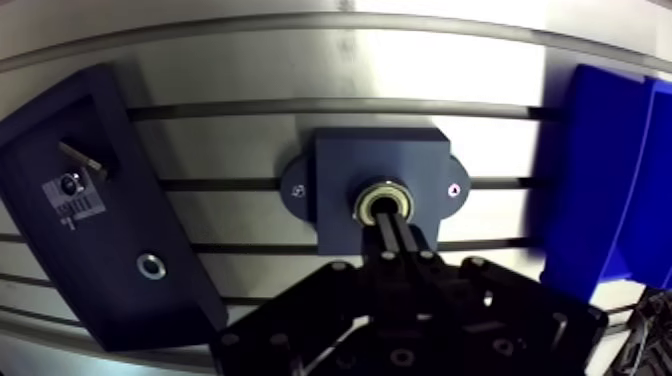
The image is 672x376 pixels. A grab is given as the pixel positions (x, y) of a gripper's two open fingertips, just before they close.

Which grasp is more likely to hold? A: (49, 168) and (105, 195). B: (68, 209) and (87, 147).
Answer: A

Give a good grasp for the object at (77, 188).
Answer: [[49, 165], [106, 196]]

